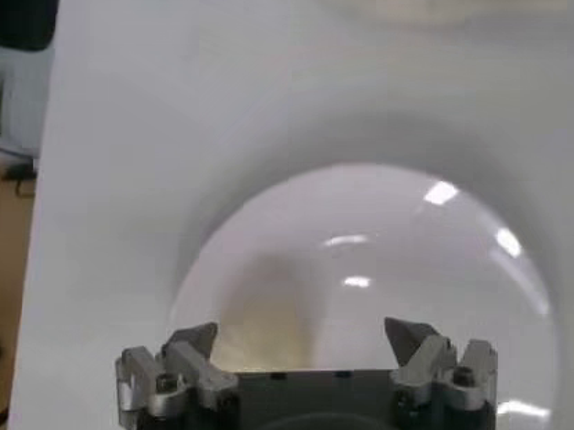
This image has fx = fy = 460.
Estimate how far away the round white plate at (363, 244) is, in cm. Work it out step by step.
True span ≈ 29.6 cm
Edges: (220, 229), (556, 361)
Span in the image = √((556 - 220)² + (361 - 229)²) = 361 px
Depth = focal length × true span / span in the image = 460 × 29.6 / 361 = 37.7 cm
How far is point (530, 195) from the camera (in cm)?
39.0
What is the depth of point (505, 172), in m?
0.389
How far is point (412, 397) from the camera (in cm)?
15.1
